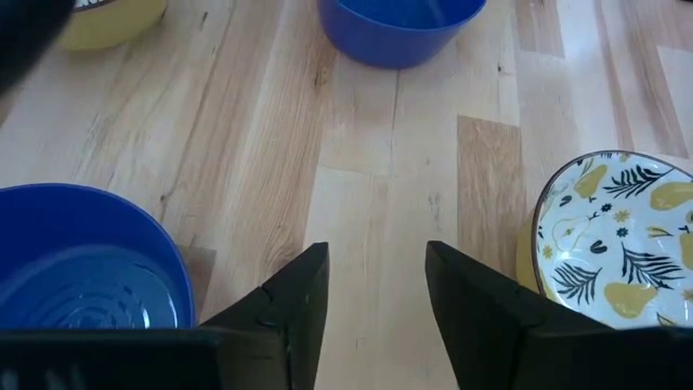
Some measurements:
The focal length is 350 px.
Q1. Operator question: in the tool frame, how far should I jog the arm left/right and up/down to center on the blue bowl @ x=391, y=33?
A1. right by 1.4 cm and up by 7.7 cm

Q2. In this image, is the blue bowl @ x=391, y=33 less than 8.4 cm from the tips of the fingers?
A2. no

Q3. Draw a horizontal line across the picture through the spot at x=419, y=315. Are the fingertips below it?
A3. no

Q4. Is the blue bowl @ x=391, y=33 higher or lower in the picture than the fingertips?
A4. higher

